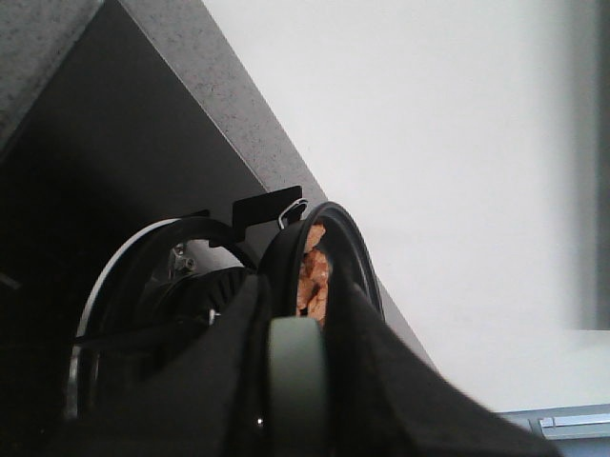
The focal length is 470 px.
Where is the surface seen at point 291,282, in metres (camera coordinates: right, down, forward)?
(-0.006, 0.031, 0.193)

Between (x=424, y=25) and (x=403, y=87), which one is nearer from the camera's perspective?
(x=424, y=25)

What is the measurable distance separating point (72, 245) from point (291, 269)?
0.10 m

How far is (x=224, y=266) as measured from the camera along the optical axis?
11.82 inches

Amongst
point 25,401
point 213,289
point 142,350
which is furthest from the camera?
point 213,289

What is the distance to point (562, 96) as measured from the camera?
42.1 cm

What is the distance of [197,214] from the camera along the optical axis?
0.30m

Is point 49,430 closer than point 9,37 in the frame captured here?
Yes

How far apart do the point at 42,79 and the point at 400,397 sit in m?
0.22

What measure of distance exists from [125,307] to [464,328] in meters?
0.70

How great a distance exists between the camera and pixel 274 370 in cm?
9.4

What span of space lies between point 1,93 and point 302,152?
32.9cm

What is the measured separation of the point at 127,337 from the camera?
0.554ft

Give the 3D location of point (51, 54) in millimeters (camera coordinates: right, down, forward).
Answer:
(-123, -74, 228)

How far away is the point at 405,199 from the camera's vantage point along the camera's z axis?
0.55 metres

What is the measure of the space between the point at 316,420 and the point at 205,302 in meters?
0.15

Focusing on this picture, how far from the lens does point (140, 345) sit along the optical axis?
0.17 meters

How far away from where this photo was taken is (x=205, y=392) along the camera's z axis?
6.7cm

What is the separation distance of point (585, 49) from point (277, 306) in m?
0.35

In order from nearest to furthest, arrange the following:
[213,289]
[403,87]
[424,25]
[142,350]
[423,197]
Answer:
[142,350], [213,289], [424,25], [403,87], [423,197]

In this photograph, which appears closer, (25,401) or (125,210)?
(25,401)

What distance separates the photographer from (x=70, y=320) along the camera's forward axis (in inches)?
7.82

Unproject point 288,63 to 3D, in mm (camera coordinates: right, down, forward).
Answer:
(-15, -128, 416)
